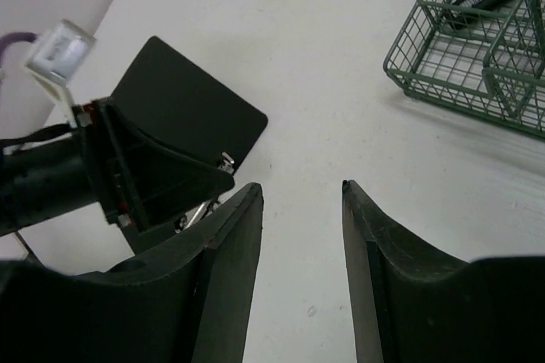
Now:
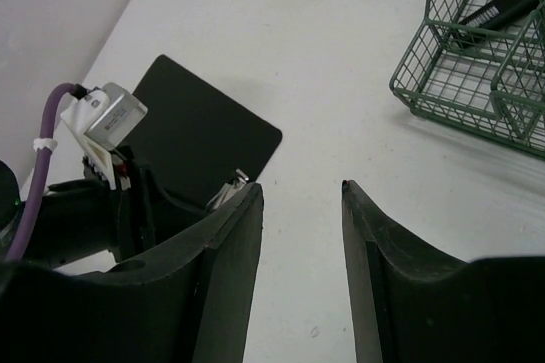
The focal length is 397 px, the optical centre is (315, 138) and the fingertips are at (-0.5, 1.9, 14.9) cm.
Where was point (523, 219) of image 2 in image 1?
[515, 196]
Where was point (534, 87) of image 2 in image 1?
[525, 67]
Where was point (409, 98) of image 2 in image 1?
[403, 79]
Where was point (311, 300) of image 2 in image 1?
[308, 281]
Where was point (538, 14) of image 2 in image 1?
out of view
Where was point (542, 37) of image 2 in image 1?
[533, 15]
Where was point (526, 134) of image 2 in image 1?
[518, 112]
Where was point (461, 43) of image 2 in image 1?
[454, 24]
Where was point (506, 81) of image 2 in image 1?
[497, 60]
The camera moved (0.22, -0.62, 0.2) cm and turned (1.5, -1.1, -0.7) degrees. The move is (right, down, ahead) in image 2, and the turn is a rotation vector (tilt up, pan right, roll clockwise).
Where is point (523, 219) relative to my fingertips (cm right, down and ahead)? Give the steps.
Same point in image 1: (515, 196)
Lens distortion: small
With the camera's turn undone = (515, 196) rotated by (-1.5, 1.1, 0.7) degrees = (525, 210)
Shift in y = 210 - 219 = -9 px, too small to triangulate
Estimated depth ≈ 26.5 cm
Right of the camera = (x - centre x) × depth / focal length = (523 - 315) × 26.5 / 397 = 13.9 cm
Down from the camera = (y - centre y) × depth / focal length = (219 - 138) × 26.5 / 397 = 5.4 cm
From the fingertips = (right, down, depth) - fingertips = (13.9, 5.4, 26.5) - (-0.5, 1.9, 14.9) = (14.4, 3.5, 11.6) cm
Would closing now pinch that exact spot? no
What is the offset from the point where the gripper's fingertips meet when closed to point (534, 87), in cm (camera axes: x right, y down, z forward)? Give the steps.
Same point in image 1: (525, 67)
Lens distortion: small
With the camera's turn undone = (525, 67) rotated by (-1.5, 1.1, 0.7) degrees = (535, 80)
Shift in y = 80 - 87 = -7 px, too small to triangulate
Estimated depth ≈ 28.3 cm
Right of the camera ≈ 15.8 cm
Down from the camera ≈ -3.7 cm
From the fingertips = (right, down, depth) - fingertips = (15.8, -3.7, 28.3) - (-0.5, 1.9, 14.9) = (16.3, -5.6, 13.4) cm
Would closing now pinch that exact spot? no
